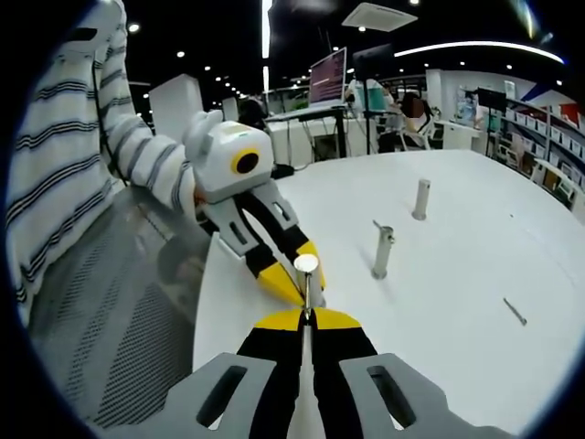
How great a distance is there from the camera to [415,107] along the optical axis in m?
1.59

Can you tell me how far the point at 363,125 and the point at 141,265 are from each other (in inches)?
84.11

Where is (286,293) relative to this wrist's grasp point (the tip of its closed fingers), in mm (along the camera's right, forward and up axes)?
(-17, 31, 3)

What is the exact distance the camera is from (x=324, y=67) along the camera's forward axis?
2.073 ft

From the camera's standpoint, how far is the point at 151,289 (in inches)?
6.94

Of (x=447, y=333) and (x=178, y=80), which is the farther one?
(x=178, y=80)

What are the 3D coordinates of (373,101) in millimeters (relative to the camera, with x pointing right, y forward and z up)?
(685, 1501, 1171)

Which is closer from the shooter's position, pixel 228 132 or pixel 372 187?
pixel 228 132

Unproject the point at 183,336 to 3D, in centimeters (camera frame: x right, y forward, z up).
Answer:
(-13.9, 16.7, -13.2)

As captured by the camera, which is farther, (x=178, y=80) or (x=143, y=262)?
(x=178, y=80)

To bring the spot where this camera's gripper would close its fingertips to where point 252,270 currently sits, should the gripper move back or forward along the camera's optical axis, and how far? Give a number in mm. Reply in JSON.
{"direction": "forward", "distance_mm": 36}

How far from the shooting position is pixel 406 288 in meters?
0.18

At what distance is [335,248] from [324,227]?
0.05 m

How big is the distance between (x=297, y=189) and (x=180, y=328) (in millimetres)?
356

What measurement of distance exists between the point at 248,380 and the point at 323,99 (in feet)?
2.89

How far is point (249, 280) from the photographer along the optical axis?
225 millimetres

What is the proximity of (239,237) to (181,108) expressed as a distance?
4493 mm

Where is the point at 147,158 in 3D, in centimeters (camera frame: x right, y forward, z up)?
(-23.2, 21.1, 9.7)

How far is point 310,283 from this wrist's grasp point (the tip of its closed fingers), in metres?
0.03

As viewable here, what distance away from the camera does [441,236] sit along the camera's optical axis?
0.23 m

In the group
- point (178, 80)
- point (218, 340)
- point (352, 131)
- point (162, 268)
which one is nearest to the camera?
point (218, 340)

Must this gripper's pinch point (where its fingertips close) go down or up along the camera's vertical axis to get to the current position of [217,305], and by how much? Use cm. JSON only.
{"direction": "down", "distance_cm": 3.3}

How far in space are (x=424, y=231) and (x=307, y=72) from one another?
5719 mm

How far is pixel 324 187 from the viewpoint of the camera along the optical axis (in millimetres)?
421

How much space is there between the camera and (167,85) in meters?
2.53

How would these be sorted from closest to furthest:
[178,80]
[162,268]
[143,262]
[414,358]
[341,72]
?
[414,358], [143,262], [162,268], [341,72], [178,80]

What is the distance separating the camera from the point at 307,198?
38.9 centimetres
